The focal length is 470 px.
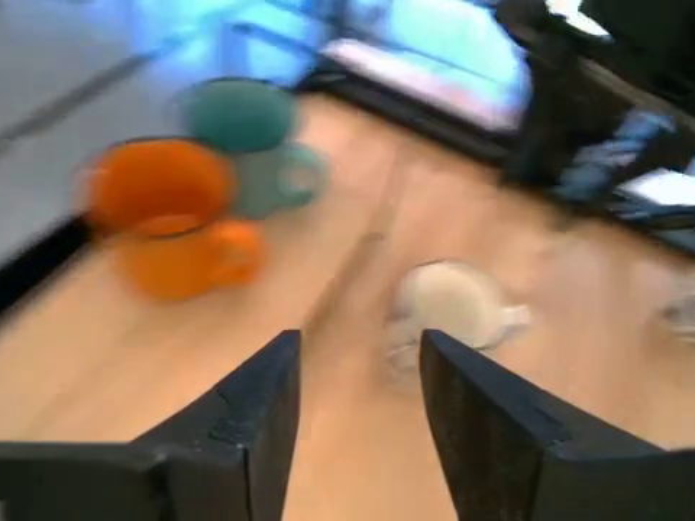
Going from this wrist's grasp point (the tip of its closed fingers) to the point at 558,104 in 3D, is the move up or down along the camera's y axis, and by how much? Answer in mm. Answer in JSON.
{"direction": "up", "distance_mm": 112}

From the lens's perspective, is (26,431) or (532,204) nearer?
(26,431)

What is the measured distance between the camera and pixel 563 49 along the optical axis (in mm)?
268

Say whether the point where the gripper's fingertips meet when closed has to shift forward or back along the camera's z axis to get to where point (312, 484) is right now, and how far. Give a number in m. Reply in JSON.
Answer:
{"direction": "forward", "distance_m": 0.261}

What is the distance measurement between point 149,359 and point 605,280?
521mm

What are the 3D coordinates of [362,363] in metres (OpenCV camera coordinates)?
(0.014, 0.098, 0.446)

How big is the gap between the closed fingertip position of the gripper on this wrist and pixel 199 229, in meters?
0.251

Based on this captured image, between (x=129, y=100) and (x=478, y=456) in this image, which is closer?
(x=478, y=456)

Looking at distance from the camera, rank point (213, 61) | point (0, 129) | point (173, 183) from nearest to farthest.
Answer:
point (173, 183), point (0, 129), point (213, 61)

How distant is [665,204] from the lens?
63.7cm

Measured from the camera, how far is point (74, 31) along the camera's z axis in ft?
7.043

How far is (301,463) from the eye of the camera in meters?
0.379

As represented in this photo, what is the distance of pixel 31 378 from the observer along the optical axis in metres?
0.332

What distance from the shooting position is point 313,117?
26.33 inches

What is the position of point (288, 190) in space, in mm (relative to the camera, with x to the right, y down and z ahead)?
(-58, -69, 459)

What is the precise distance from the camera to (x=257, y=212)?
1.517ft

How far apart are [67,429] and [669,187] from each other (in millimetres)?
791

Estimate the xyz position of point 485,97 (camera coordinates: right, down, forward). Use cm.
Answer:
(22.0, -26.1, 76.8)

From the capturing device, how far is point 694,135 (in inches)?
9.43

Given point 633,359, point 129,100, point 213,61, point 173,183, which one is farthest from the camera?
point 213,61

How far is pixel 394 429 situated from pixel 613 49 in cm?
31.9

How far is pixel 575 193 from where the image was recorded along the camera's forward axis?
65.0cm

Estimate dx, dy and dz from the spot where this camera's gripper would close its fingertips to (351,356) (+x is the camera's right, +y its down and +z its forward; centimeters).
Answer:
(0.0, 7.2, 33.9)

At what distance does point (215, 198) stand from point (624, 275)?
0.503m

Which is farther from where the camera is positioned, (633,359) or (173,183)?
(633,359)

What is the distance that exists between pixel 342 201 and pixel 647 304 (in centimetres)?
38.2

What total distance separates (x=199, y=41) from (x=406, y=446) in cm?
240.7
